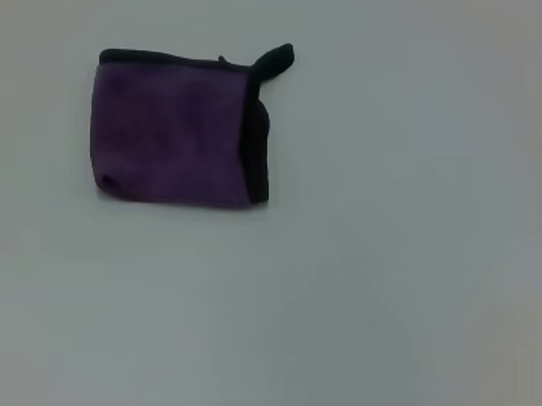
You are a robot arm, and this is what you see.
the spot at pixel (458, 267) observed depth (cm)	55.9
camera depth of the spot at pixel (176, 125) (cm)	57.2
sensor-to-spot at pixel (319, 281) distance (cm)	54.6
